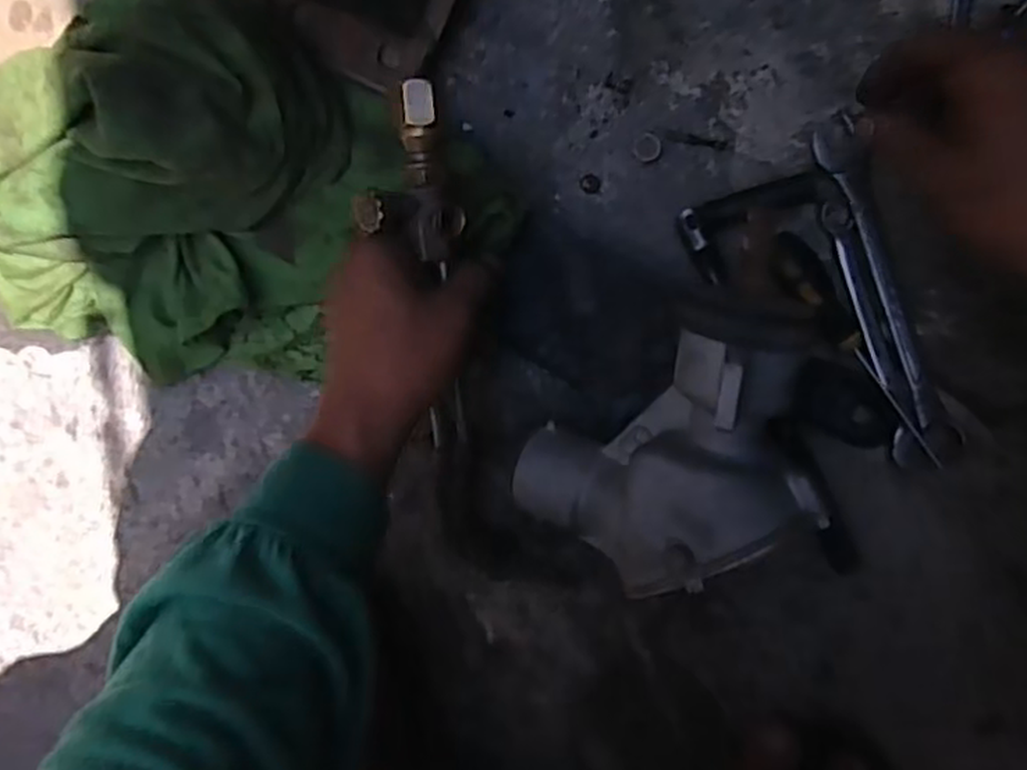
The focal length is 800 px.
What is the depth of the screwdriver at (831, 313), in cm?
45.3
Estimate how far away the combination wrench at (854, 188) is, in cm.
46.5
